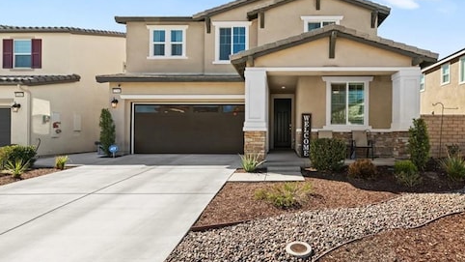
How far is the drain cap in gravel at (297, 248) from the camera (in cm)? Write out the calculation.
Edges: (285, 248), (312, 250)
Actual size ≈ 35.7 cm
Size in pixels = √((312 - 285)² + (250 - 248)²) = 27 px
Focal length ≈ 330 px
Distance from the camera = focal length · actual size / size in pixels = 330 · 35.7 / 27 = 436.3 cm
